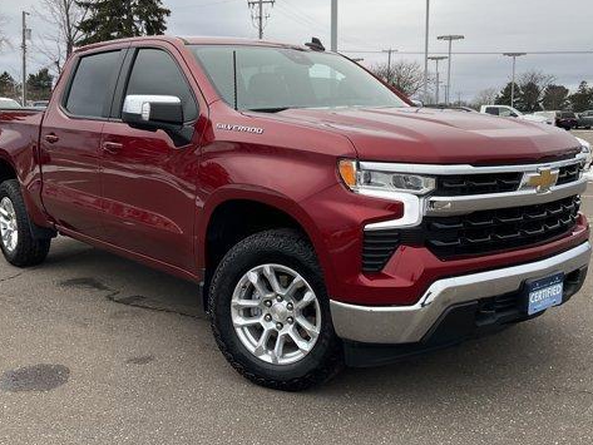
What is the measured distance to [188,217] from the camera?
3.88 meters

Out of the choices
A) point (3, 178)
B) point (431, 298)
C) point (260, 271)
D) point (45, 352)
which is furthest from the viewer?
point (3, 178)

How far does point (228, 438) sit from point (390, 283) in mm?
1032

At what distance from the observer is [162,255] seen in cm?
421

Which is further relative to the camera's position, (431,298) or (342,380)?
(342,380)

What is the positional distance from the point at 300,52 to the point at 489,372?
257 cm

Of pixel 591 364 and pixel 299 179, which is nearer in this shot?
pixel 299 179

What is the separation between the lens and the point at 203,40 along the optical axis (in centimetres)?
438

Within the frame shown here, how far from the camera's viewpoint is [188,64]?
407cm

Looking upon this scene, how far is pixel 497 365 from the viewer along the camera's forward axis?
12.8 feet

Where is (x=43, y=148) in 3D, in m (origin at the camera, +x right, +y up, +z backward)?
(-2.01, 0.59, -5.38)

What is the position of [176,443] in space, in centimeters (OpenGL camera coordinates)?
(-54, -100, -306)

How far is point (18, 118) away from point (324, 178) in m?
3.87

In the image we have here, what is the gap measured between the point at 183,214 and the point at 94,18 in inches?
1713

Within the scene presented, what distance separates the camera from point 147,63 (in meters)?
4.51

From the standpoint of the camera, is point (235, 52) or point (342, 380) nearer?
point (342, 380)

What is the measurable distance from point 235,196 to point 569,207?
186cm

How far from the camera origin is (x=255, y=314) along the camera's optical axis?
3.65 meters

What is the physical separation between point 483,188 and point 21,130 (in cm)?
420

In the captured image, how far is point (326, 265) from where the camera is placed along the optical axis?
10.2 ft

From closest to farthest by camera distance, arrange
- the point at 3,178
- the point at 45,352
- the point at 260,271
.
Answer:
the point at 260,271 → the point at 45,352 → the point at 3,178

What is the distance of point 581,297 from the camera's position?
519 cm

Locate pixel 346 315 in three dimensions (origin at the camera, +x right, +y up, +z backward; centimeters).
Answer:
(23, -42, -305)
